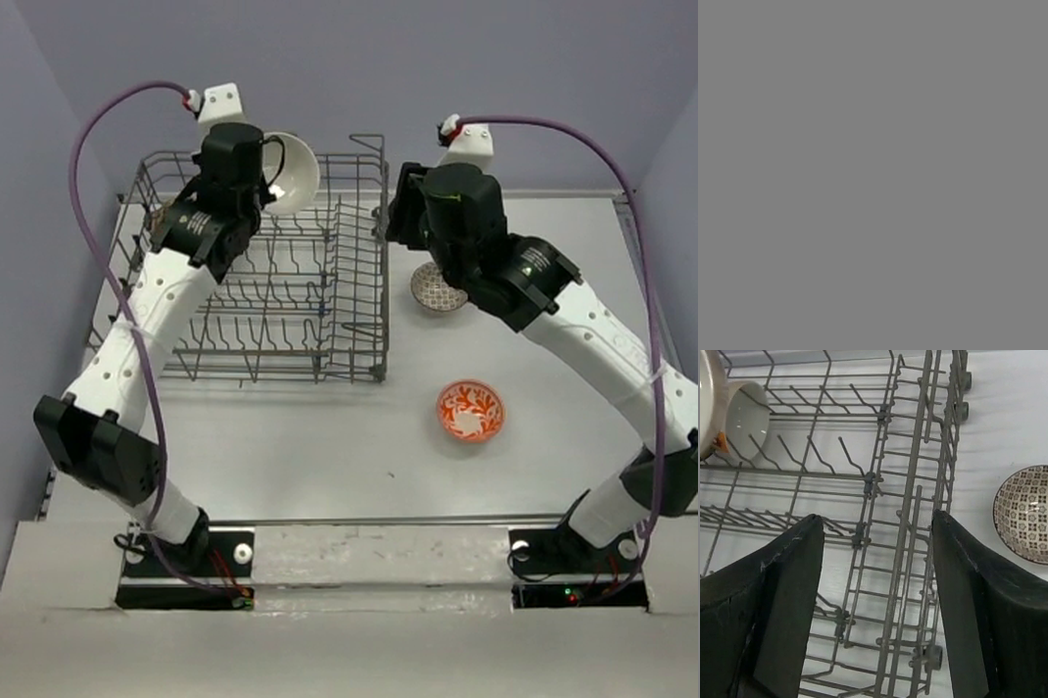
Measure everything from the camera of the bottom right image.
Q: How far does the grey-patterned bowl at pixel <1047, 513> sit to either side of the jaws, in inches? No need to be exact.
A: From here, 8 in right.
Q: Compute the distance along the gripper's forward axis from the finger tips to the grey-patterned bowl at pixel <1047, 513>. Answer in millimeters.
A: Roughly 191 mm ahead of the tips.
